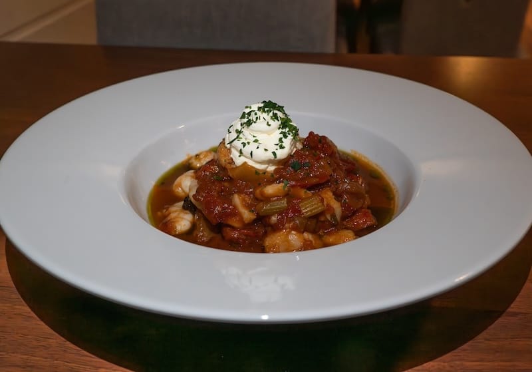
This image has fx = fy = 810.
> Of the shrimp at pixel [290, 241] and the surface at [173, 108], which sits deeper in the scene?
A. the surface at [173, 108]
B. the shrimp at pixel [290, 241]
A
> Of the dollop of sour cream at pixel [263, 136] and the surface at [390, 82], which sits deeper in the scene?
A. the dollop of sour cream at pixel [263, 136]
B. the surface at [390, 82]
B
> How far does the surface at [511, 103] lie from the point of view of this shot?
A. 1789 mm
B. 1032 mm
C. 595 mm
C
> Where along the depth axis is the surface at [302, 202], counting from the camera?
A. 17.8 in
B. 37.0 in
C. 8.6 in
A
